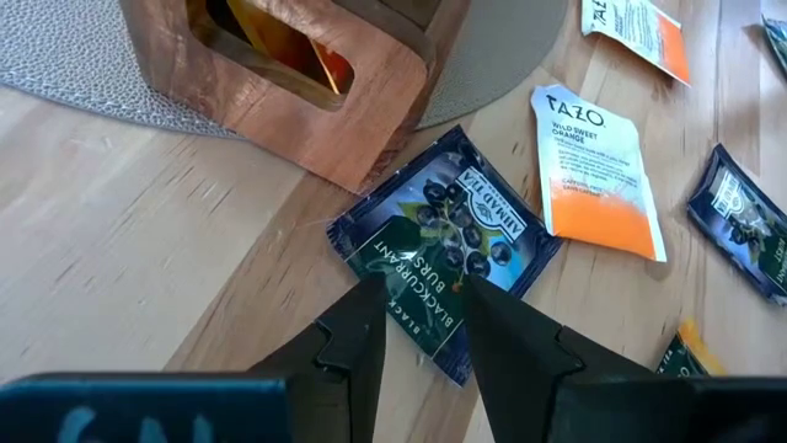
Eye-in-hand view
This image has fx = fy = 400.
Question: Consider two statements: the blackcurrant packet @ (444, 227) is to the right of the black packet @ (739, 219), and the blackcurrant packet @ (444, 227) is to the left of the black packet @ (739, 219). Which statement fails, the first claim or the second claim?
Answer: The first claim

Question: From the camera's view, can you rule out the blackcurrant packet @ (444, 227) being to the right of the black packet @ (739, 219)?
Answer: Yes

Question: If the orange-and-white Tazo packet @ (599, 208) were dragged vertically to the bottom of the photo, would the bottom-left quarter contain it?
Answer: No

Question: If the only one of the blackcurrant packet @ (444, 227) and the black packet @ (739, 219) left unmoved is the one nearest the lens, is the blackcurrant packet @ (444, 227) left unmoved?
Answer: Yes

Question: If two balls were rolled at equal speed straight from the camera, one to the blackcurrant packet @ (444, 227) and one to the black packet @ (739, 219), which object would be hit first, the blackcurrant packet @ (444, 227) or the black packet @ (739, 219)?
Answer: The blackcurrant packet

